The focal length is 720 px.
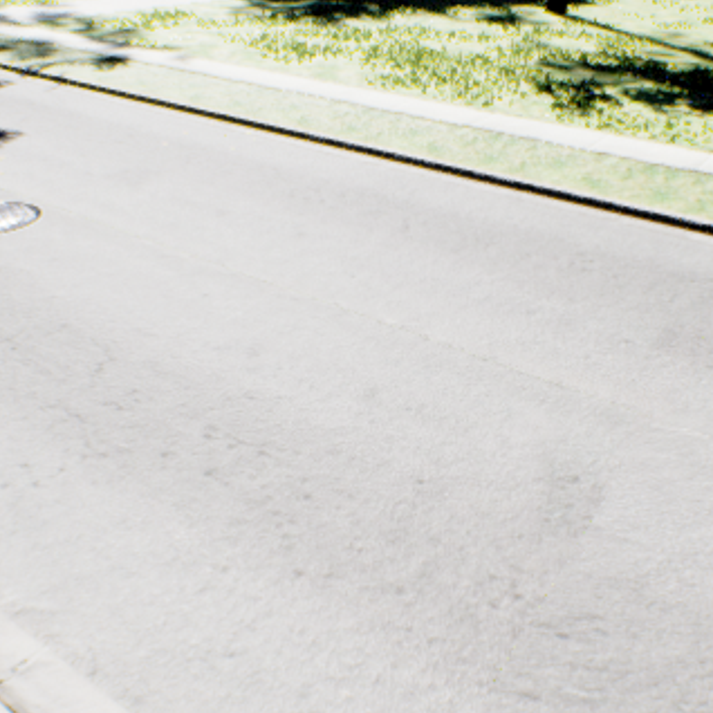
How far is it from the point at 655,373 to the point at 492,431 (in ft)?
5.90

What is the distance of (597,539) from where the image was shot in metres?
4.60

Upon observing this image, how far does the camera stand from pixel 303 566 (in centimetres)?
449

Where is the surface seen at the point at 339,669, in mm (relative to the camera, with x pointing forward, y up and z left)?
(3877, -1709, 79)

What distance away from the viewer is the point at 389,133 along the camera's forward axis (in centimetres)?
1233

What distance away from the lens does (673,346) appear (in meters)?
6.62

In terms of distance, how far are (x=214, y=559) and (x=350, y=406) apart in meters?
1.79

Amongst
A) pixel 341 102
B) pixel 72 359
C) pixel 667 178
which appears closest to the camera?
pixel 72 359

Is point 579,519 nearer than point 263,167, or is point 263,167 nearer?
point 579,519

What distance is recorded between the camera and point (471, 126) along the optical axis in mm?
12773

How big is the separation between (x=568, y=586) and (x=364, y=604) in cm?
126

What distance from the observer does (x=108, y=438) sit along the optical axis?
562cm

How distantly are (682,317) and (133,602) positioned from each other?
5728 mm

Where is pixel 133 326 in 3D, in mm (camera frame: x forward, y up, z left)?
(7047, 276, 2091)

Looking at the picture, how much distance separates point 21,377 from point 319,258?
11.1 ft

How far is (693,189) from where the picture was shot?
32.9 ft

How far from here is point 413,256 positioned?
27.4ft

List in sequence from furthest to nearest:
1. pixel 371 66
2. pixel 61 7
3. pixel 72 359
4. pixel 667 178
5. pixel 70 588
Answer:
pixel 61 7 > pixel 371 66 > pixel 667 178 > pixel 72 359 > pixel 70 588

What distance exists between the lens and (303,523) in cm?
480

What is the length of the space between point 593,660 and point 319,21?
23.4 m

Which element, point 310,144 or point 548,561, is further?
point 310,144

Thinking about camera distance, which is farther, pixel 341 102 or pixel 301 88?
pixel 301 88

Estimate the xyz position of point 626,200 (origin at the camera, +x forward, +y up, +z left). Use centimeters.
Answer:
(964, 213, -374)
